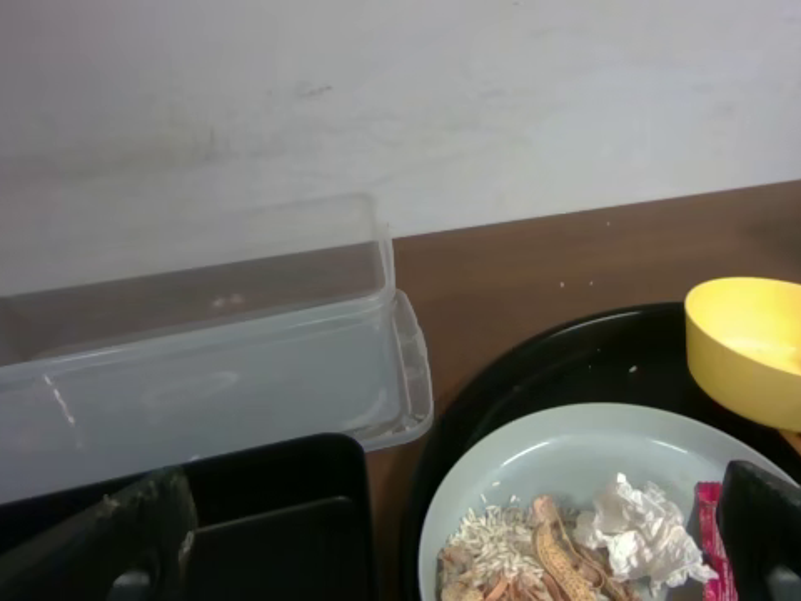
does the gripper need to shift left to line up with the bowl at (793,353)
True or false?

False

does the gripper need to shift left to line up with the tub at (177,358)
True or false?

True

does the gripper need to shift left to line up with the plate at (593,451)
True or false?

False

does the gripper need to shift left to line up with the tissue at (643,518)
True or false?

False

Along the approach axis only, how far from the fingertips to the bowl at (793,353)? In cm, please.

About 23.6 cm

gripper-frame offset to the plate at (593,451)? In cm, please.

Right 7.7 cm, down 14.3 cm, forward 17.3 cm

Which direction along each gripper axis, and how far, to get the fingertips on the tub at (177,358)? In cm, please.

Left 14.9 cm, down 8.0 cm, forward 17.2 cm

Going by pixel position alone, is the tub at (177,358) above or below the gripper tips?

Above

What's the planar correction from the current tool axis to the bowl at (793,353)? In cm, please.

Right 22.2 cm, down 11.6 cm

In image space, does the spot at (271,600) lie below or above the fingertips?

Below

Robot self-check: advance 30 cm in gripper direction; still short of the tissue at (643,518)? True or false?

False

